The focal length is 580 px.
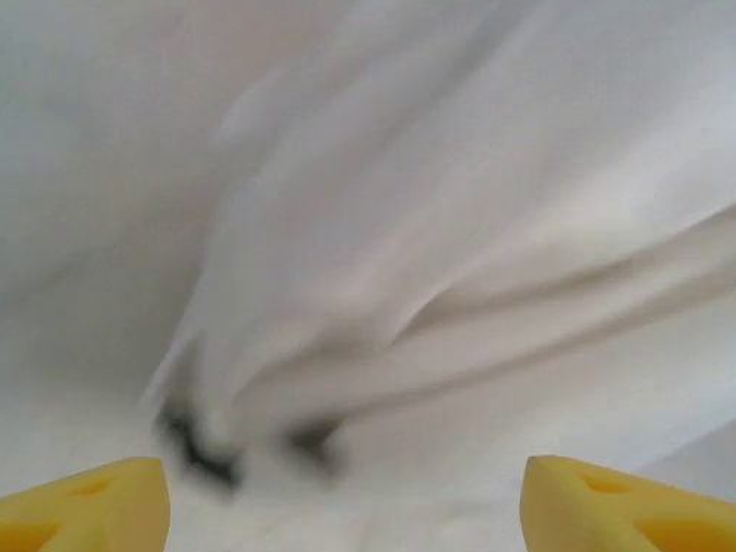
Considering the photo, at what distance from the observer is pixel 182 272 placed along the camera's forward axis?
293 millimetres

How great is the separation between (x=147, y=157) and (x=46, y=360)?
12.8cm

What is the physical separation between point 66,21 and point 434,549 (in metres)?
0.359

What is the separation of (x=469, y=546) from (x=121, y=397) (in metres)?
0.204

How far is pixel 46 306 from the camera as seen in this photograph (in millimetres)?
245

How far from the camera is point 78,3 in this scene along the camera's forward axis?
1.089 ft

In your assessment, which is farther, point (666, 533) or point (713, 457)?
point (713, 457)

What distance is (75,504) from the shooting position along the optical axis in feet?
0.238

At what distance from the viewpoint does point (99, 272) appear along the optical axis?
0.873ft

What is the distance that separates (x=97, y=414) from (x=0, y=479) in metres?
0.042

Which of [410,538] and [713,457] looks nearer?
[410,538]

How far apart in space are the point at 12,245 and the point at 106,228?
0.043 meters

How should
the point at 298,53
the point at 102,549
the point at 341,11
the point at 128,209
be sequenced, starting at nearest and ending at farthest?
1. the point at 102,549
2. the point at 128,209
3. the point at 298,53
4. the point at 341,11

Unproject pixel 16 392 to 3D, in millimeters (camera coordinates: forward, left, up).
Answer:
(223, 140, -47)

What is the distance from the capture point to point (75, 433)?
0.753 feet

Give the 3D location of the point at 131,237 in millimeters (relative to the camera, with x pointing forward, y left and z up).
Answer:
(285, 119, 20)

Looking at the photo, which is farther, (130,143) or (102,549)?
(130,143)

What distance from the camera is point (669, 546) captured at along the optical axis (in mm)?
74

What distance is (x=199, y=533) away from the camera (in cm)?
24.0

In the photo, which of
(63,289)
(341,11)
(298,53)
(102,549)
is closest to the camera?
(102,549)

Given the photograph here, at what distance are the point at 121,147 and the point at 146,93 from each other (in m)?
0.048

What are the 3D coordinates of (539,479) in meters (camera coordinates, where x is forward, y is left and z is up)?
(0.088, -0.026, -0.031)

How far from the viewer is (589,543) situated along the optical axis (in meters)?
0.072
